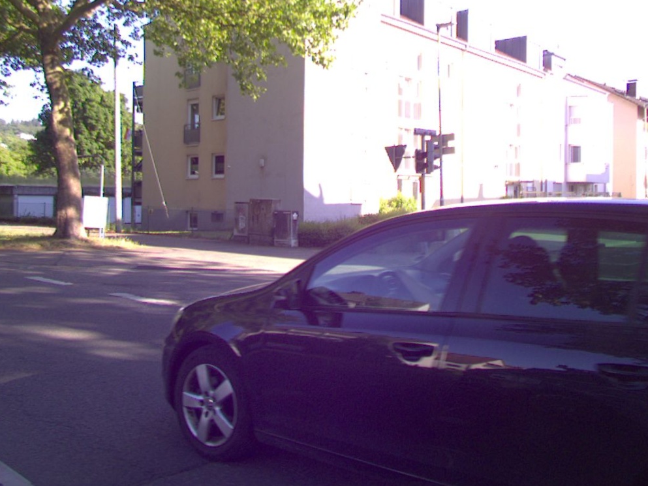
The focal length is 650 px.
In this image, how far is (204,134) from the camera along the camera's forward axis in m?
31.6

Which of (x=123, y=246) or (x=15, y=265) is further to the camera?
(x=123, y=246)

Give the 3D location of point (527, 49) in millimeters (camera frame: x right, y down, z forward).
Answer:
(13704, -12600, 42145)

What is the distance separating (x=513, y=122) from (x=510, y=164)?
2703 millimetres

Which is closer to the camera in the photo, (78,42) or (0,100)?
(78,42)

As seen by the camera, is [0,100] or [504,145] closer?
[0,100]

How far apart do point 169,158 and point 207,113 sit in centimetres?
379

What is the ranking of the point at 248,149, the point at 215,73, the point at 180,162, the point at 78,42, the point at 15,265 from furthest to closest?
the point at 180,162
the point at 215,73
the point at 248,149
the point at 78,42
the point at 15,265

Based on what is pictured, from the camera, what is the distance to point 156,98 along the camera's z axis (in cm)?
3423

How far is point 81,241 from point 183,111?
54.4 feet

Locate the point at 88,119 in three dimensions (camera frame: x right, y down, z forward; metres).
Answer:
(-24.62, -12.69, 68.97)

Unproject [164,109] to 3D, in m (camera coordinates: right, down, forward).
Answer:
(-8.20, -6.79, 33.77)

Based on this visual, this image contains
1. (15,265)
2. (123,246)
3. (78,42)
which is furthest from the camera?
(78,42)

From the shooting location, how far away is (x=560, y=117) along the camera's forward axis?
152 ft

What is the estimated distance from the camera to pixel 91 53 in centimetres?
2379

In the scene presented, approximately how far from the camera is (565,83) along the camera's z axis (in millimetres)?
46604

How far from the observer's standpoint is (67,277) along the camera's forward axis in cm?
1144

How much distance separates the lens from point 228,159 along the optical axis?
28.5 m

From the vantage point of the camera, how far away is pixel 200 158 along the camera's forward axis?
31.9 meters

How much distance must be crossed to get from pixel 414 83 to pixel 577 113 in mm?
19038

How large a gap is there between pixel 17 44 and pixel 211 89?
9.49m

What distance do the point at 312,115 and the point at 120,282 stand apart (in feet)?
52.6

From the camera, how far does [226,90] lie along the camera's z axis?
3031cm
